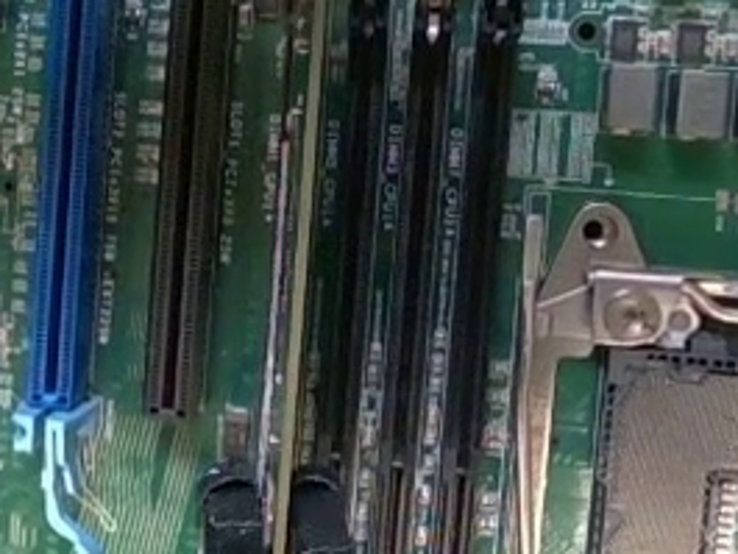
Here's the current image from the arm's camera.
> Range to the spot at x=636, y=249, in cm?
The distance from the camera to the spot at x=636, y=249 is 18.6 centimeters.
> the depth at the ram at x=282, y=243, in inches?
In camera coordinates, the ram at x=282, y=243 has a depth of 7.3 inches.
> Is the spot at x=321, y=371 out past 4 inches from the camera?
Yes
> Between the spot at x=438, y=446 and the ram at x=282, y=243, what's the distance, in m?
A straight line from the spot at x=438, y=446 to the ram at x=282, y=243 would be 0.042 meters long.
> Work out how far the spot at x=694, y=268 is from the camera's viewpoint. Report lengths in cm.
From the viewpoint of this photo, the spot at x=694, y=268 is 18.6 centimeters away.
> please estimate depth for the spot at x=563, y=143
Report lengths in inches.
Relative to the camera, the spot at x=563, y=143 sits at a depth of 7.3 inches.
